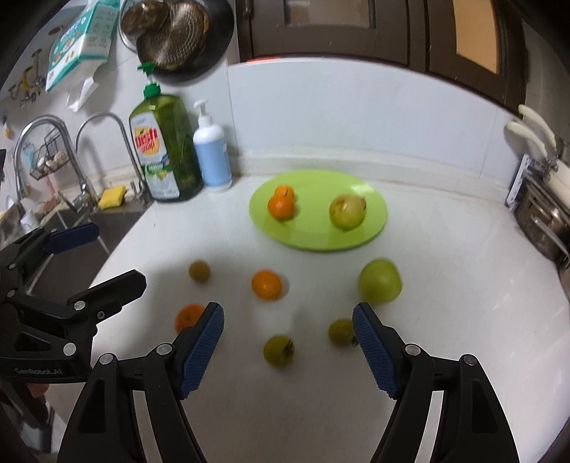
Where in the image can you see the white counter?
(463, 285)

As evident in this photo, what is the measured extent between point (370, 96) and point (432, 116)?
138mm

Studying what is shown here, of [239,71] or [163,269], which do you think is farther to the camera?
[239,71]

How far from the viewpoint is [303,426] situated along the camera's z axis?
141mm

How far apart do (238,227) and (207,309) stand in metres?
0.239

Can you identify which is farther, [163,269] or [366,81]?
[366,81]

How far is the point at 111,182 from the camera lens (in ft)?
1.689

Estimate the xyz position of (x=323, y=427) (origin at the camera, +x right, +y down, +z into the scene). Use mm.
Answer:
(31, 157, 138)

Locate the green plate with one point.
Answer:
[374,217]

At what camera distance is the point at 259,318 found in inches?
8.78

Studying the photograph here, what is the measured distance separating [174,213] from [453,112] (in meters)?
0.602

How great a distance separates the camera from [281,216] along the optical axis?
317 mm

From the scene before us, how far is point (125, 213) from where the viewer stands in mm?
440

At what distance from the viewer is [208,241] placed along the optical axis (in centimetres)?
31.6

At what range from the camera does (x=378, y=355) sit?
0.076 metres

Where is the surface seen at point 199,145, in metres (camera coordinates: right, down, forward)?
(-0.158, -0.177, 0.342)

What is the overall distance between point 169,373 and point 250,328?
0.159 meters

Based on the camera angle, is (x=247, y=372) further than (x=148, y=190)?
No

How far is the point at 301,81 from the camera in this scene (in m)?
0.322
